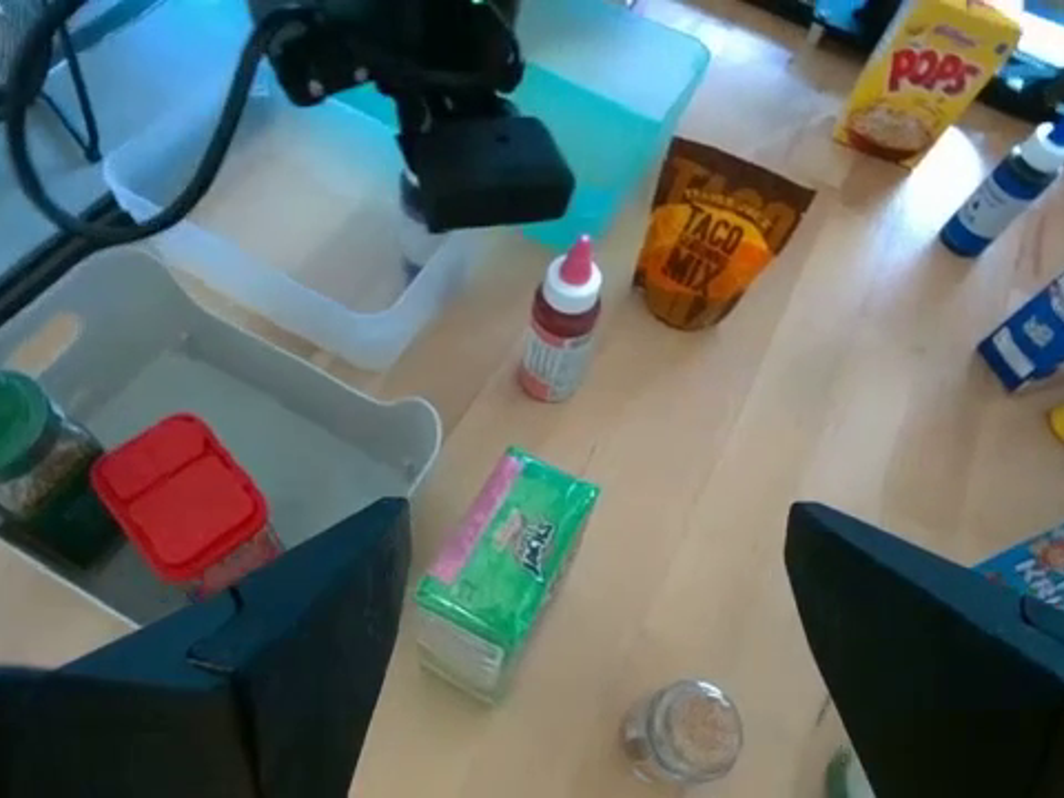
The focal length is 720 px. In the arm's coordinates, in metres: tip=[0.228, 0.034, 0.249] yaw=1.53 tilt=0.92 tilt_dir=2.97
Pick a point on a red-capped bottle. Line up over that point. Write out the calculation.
Red-capped bottle: pixel (570, 291)
Spot straight below the gripper: (457, 744)
Gap right in the picture ≈ 0.037 m
Gap up in the picture ≈ 0.190 m
Picture right, in the arm's axes = (cos(yaw), sin(yaw)) = (cos(1.53), sin(1.53)) = (0.041, 0.999)
Picture up, in the arm's axes = (-sin(yaw), cos(yaw)) = (-0.999, 0.041)
Move = gap right · picture right + gap up · picture up = 0.037 · (0.041, 0.999) + 0.190 · (-0.999, 0.041) = (-0.188, 0.045) m
Goal = tip + move = (0.228, 0.034) + (-0.188, 0.045) = (0.040, 0.079) m
Distance to move = √((-0.188)² + 0.045²) = 0.193 m
Lined up to begin with (within 0.02 m)? 0.193 ≥ 0.02, so no
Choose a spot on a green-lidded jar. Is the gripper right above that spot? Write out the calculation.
Green-lidded jar: pixel (3, 444)
Spot straight below the gripper: (457, 744)
Gap right in the picture ≈ -0.177 m
Gap up in the picture ≈ 0.082 m
Picture right, in the arm's axes = (cos(yaw), sin(yaw)) = (cos(1.53), sin(1.53)) = (0.041, 0.999)
Picture up, in the arm's axes = (-sin(yaw), cos(yaw)) = (-0.999, 0.041)
Move = gap right · picture right + gap up · picture up = -0.177 · (0.041, 0.999) + 0.082 · (-0.999, 0.041) = (-0.089, -0.173) m
Goal = tip + move = (0.228, 0.034) + (-0.089, -0.173) = (0.139, -0.139) m
Distance to move = √((-0.089)² + (-0.173)²) = 0.195 m
Lined up (within 0.02 m)? 0.195 ≥ 0.02, so no
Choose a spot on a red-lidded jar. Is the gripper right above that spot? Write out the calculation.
Red-lidded jar: pixel (185, 502)
Spot straight below the gripper: (457, 744)
Gap right in the picture ≈ -0.118 m
Gap up in the picture ≈ 0.075 m
Picture right, in the arm's axes = (cos(yaw), sin(yaw)) = (cos(1.53), sin(1.53)) = (0.041, 0.999)
Picture up, in the arm's axes = (-sin(yaw), cos(yaw)) = (-0.999, 0.041)
Move = gap right · picture right + gap up · picture up = -0.118 · (0.041, 0.999) + 0.075 · (-0.999, 0.041) = (-0.080, -0.115) m
Goal = tip + move = (0.228, 0.034) + (-0.080, -0.115) = (0.148, -0.081) m
Distance to move = √((-0.080)² + (-0.115)²) = 0.140 m
Lined up (within 0.02 m)? 0.140 ≥ 0.02, so no
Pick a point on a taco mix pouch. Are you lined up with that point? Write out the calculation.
Taco mix pouch: pixel (728, 209)
Spot straight below the gripper: (457, 744)
Gap right in the picture ≈ 0.126 m
Gap up in the picture ≈ 0.254 m
Picture right, in the arm's axes = (cos(yaw), sin(yaw)) = (cos(1.53), sin(1.53)) = (0.041, 0.999)
Picture up, in the arm's axes = (-sin(yaw), cos(yaw)) = (-0.999, 0.041)
Move = gap right · picture right + gap up · picture up = 0.126 · (0.041, 0.999) + 0.254 · (-0.999, 0.041) = (-0.249, 0.136) m
Goal = tip + move = (0.228, 0.034) + (-0.249, 0.136) = (-0.021, 0.170) m
Distance to move = √((-0.249)² + 0.136²) = 0.284 m
Lined up (within 0.02 m)? 0.284 ≥ 0.02, so no
